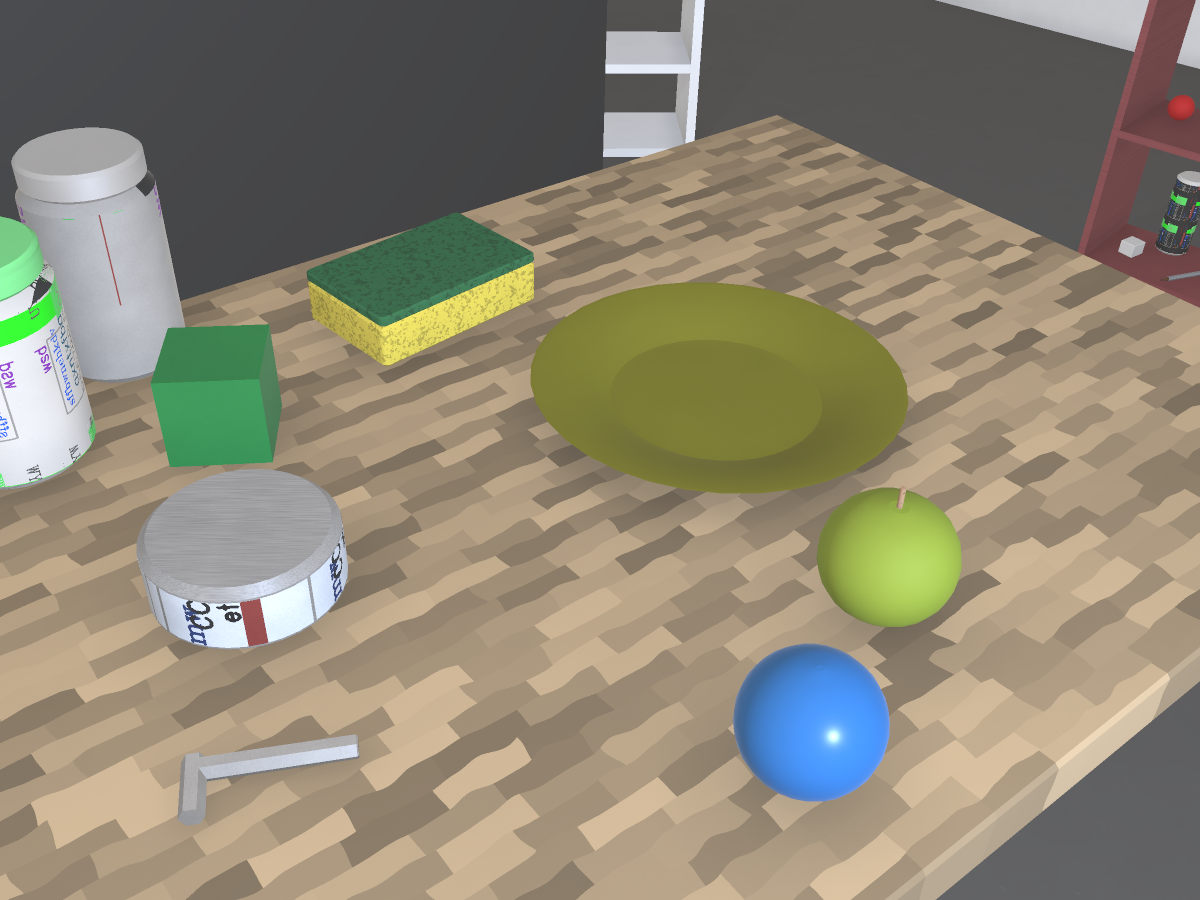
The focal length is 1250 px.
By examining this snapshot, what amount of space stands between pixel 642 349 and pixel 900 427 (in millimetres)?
154

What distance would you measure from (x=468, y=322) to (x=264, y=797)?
0.33 metres

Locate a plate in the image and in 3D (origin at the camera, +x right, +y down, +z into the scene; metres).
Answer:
(719, 388), at (0.065, -0.033, 0.676)

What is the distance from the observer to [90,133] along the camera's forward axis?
0.64 m

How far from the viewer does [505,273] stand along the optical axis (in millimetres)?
724

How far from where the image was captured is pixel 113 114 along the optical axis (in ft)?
2.95

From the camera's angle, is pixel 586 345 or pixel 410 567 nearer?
pixel 410 567

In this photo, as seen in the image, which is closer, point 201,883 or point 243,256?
point 201,883

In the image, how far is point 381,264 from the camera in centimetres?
71.9

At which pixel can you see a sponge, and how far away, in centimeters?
(421, 287), 69.9 centimeters

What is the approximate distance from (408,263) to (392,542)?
20.8 cm

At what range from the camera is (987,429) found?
65.9 cm

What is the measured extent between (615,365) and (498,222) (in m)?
0.19

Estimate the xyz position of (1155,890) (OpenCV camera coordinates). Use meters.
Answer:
(0.514, 0.408, 1.159)

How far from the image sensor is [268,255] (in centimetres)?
103.7

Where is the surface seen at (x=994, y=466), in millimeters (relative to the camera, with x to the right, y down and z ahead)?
(200, 8, 633)

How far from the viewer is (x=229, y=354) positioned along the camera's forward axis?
1.995ft

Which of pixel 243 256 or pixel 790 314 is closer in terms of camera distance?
pixel 790 314

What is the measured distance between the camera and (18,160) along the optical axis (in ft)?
2.01
